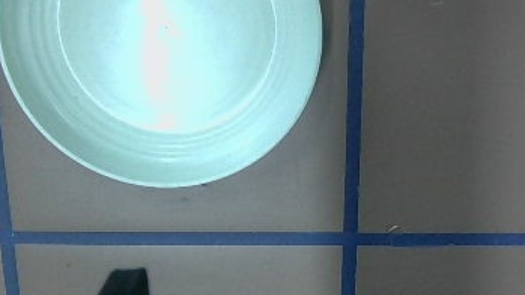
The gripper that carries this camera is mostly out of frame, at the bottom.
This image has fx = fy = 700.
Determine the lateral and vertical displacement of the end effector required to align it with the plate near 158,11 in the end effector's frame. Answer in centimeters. left 11.3 centimeters and up 4.1 centimeters
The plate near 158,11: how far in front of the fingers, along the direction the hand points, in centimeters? 29.4 centimeters
